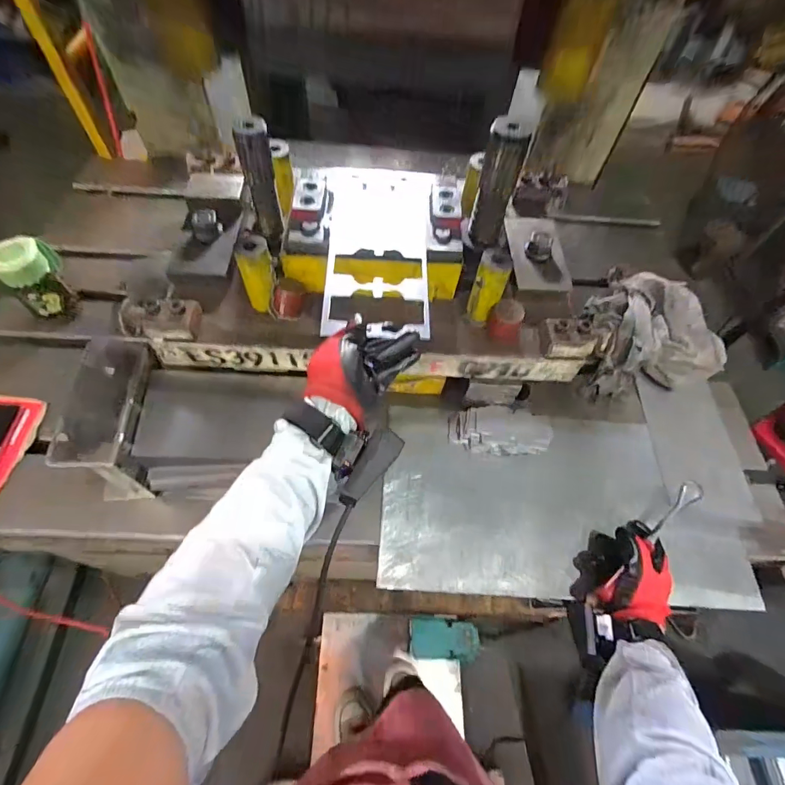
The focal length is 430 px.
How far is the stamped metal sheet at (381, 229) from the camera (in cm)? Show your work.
Edges: (335, 167), (332, 333)
Real size ≈ 21.0 cm
Size in the image = √((335 - 332)² + (333 - 167)²) = 166 px
Depth = focal length · real size / size in the image = 430 · 21.0 / 166 = 54.4 cm
